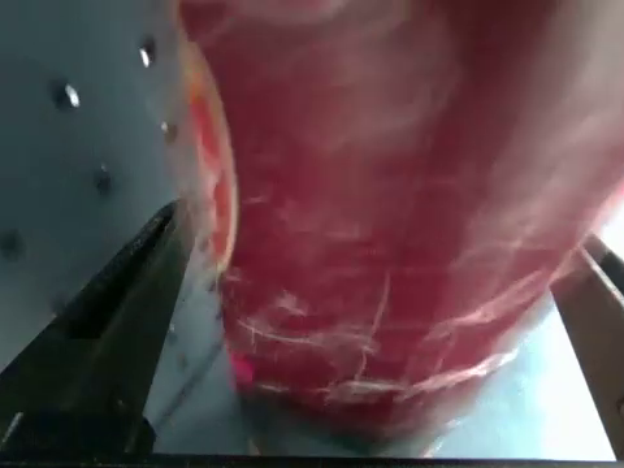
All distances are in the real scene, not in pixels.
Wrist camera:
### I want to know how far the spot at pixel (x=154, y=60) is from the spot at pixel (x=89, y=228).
4.5 cm.

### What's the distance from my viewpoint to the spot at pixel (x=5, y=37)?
8.0 cm.

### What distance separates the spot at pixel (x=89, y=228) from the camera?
11.0 cm.

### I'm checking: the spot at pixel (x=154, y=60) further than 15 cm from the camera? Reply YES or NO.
NO.

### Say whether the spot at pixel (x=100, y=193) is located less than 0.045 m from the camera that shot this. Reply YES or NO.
NO.

